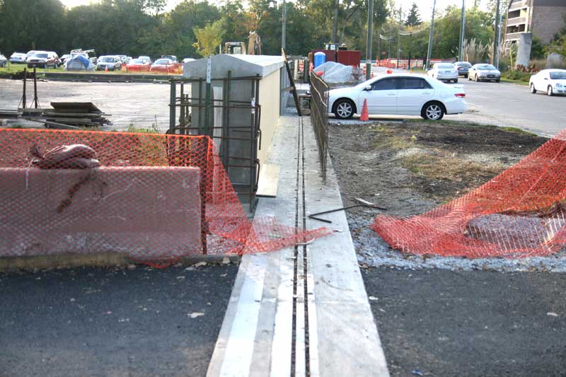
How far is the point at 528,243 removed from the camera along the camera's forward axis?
6684 mm

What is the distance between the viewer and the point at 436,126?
17.7 metres

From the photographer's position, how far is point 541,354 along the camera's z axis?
4293 mm

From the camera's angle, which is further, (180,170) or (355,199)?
(355,199)

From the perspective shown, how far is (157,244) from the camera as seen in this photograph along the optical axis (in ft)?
19.4

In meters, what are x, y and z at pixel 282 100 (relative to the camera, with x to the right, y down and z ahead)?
(-0.01, -3.00, 21.44)

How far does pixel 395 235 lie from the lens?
22.4 feet

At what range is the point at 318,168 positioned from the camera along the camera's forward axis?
36.4ft

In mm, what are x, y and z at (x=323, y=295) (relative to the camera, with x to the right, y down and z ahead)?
(338, 887, 5254)

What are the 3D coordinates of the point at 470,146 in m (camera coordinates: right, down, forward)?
(4.10, -0.91, 13.82)

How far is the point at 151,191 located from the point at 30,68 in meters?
54.2

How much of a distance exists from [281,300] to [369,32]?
30422 millimetres

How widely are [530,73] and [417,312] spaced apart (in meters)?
56.0

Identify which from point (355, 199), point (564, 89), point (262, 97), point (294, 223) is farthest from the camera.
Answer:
point (564, 89)

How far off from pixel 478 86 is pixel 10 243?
4217 cm

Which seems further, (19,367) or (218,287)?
(218,287)

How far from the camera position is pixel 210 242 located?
21.3 ft

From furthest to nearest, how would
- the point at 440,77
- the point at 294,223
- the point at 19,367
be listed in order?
the point at 440,77
the point at 294,223
the point at 19,367

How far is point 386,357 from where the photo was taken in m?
4.21

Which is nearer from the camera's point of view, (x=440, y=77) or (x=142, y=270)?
(x=142, y=270)

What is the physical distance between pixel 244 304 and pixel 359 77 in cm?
3676

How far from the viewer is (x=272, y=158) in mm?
12031

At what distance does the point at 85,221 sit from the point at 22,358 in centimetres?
188
